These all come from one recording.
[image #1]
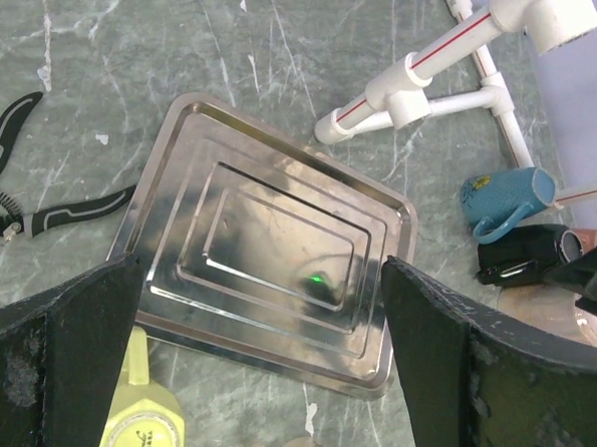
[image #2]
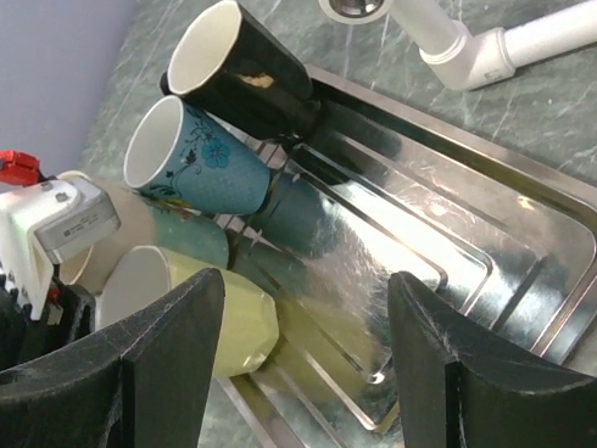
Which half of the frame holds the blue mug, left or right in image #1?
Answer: right
